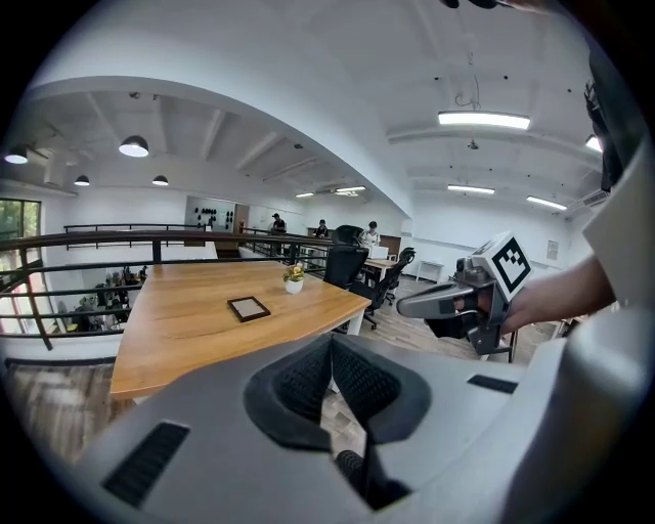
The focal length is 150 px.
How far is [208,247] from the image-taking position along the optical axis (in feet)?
14.440

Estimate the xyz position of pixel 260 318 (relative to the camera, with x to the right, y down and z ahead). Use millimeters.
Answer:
(-239, 205, 497)

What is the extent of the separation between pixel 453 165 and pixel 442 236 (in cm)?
232.4

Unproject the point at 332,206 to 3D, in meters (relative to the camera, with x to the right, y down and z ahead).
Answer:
(0.154, -2.246, 6.145)

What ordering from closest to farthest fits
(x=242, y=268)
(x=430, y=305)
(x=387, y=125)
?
(x=430, y=305)
(x=242, y=268)
(x=387, y=125)

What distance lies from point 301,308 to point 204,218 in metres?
6.601

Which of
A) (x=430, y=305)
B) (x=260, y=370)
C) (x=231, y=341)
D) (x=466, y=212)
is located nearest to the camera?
(x=260, y=370)

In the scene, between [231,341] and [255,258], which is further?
[255,258]

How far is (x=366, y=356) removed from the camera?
2.95 inches

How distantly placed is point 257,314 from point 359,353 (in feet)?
1.688

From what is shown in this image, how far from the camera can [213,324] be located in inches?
15.63

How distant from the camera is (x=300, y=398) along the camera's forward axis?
0.234 ft

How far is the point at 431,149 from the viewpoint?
2.655 m

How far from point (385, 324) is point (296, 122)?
272.7 cm

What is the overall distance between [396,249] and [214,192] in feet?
22.778

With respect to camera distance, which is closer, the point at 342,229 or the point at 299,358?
the point at 299,358

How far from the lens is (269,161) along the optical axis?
4185mm

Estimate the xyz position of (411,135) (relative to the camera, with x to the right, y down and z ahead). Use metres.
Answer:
(1.683, -2.525, 2.373)

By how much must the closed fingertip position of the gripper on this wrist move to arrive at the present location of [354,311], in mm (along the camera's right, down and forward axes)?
(115, 187, 588)

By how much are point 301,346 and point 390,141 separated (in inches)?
155.74

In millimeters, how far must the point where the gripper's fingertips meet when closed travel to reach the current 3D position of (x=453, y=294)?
163

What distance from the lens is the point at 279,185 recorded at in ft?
19.479

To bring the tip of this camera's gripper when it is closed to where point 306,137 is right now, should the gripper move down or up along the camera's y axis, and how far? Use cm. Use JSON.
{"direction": "up", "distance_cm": 146.2}

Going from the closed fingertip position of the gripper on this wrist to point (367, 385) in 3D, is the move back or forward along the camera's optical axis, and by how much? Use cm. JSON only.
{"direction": "back", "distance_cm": 3.9}

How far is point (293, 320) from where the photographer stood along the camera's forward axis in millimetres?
525

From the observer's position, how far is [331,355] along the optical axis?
100 millimetres

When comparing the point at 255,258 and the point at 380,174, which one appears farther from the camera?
the point at 380,174
